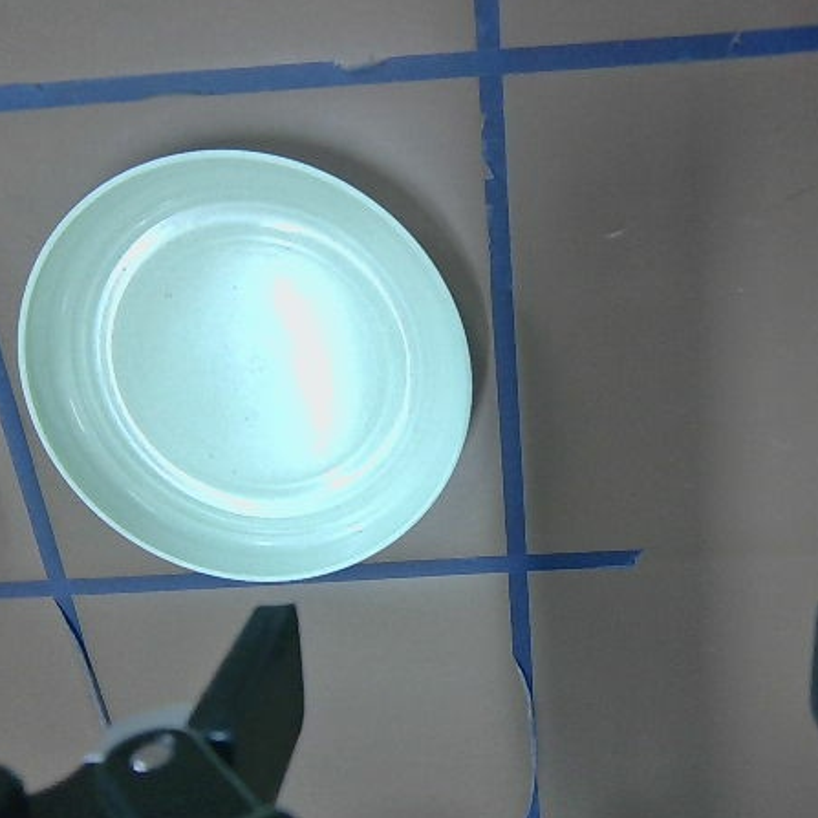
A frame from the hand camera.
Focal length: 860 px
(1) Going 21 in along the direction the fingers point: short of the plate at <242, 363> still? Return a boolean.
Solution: False
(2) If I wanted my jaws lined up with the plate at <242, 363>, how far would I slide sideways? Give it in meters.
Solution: left: 0.132
